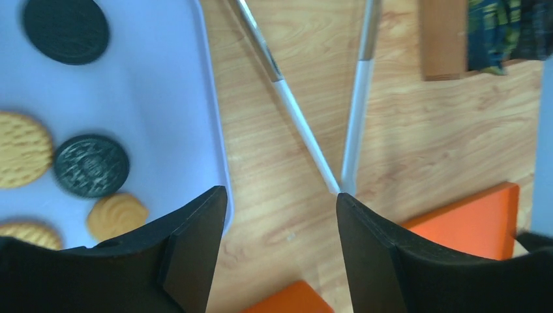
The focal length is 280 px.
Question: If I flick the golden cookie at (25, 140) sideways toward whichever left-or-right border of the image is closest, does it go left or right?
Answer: left

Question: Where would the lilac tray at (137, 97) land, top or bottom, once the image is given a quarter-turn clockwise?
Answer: top

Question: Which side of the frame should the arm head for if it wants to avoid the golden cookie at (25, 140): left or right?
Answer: right

